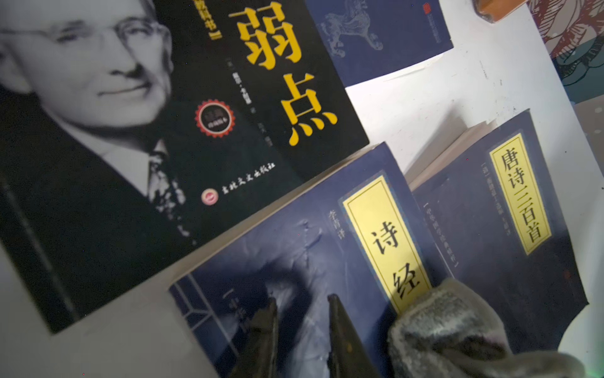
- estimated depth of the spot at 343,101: 4.7 in.
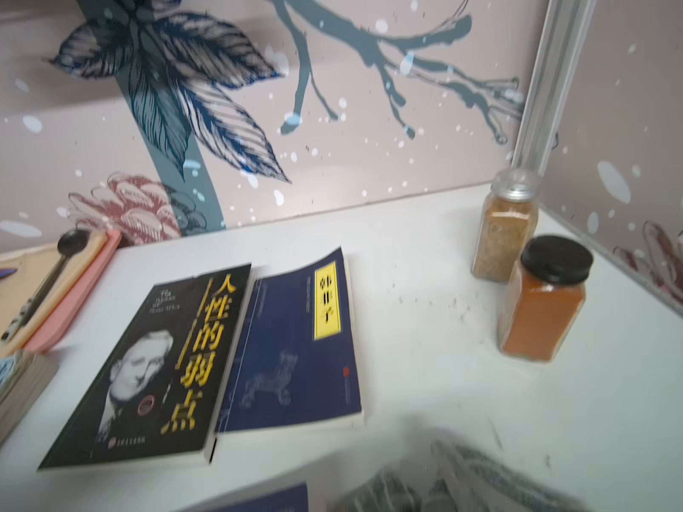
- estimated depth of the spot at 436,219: 17.0 in.
